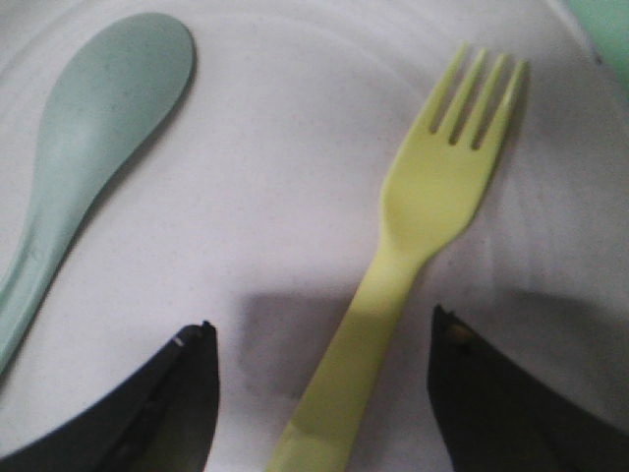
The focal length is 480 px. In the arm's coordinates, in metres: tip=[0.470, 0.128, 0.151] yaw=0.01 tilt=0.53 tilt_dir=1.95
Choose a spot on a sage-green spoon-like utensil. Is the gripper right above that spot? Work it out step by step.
Sage-green spoon-like utensil: at (125, 79)
Going straight down, the gripper lands at: (334, 349)
Error right in the picture ≈ -0.055 m
Error up in the picture ≈ 0.077 m
Picture right, in the arm's axes = (cos(yaw), sin(yaw)) = (cos(0.01), sin(0.01)) = (1.000, 0.010)
Picture up, in the arm's axes = (-sin(yaw), cos(yaw)) = (-0.010, 1.000)
Move = error right × picture right + error up × picture up = -0.055 × (1.000, 0.010) + 0.077 × (-0.010, 1.000) = (-0.056, 0.076) m
New position = tip + move = (0.470, 0.128) + (-0.056, 0.076) = (0.414, 0.204) m
Distance to move = √((-0.056)² + 0.076²) = 0.094 m
Lined up (within 0.02 m)? 0.094 ≥ 0.02, so no
